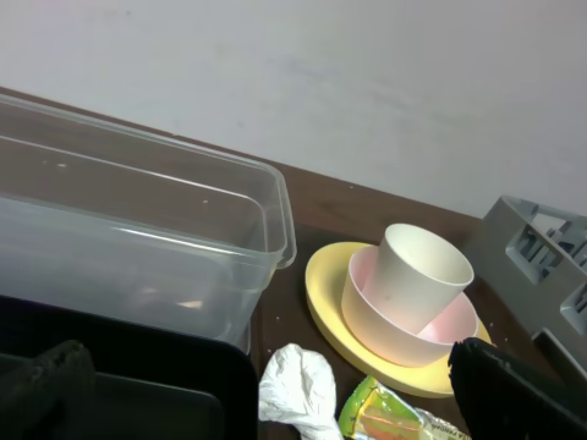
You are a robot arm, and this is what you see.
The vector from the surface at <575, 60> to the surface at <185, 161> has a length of 57.9 centimetres.
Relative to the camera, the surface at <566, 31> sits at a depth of 55.9 centimetres.
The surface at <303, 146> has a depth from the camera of 60.2 centimetres.
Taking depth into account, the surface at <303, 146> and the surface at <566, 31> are 38.8 centimetres apart.
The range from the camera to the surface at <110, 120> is 54.6 centimetres.
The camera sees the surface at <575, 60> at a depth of 58.1 centimetres.
